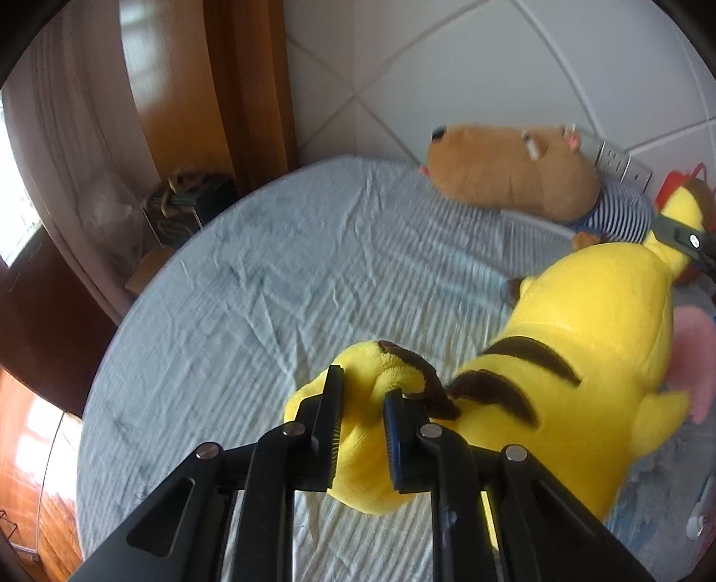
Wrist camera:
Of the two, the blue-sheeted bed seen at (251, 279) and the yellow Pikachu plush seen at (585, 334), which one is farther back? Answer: The blue-sheeted bed lies farther out.
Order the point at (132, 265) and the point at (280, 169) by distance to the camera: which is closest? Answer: the point at (280, 169)
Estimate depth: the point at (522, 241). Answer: Looks like 0.380 metres.
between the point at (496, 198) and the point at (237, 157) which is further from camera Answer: The point at (237, 157) is the more distant one.
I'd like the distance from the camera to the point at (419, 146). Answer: That's 0.561 metres.
